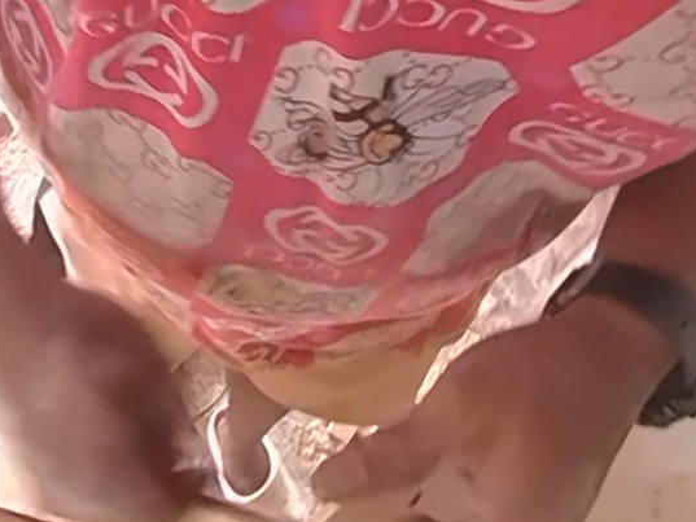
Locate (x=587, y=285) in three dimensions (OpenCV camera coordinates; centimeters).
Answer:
(9.4, 0.9, 32.4)

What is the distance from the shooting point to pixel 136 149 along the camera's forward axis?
287 mm

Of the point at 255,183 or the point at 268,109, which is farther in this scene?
the point at 255,183

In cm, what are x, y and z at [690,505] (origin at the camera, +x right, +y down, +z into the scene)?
(18.5, 13.5, 45.5)

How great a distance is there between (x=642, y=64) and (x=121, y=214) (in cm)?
21.2

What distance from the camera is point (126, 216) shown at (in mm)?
325

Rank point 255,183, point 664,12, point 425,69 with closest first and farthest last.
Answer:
point 664,12
point 425,69
point 255,183

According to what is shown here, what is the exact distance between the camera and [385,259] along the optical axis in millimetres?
337

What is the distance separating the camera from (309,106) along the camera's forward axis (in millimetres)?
253

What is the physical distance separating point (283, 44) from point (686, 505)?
14.33 inches

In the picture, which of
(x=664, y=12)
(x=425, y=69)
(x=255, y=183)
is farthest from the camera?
(x=255, y=183)

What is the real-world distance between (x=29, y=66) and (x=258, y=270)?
138mm

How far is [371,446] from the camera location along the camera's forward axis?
0.30 metres

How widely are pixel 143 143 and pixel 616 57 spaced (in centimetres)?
16.5

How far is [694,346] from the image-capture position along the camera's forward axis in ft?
1.06

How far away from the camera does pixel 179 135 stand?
268 millimetres

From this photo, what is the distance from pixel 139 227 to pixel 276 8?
147 millimetres

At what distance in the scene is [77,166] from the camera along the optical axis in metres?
0.31

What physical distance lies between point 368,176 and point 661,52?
0.329 ft

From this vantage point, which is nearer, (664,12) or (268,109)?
(664,12)

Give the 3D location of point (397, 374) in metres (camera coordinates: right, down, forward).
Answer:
(0.048, 0.123, 0.834)

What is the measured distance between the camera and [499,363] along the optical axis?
294mm

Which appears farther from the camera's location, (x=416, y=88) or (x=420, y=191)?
(x=420, y=191)
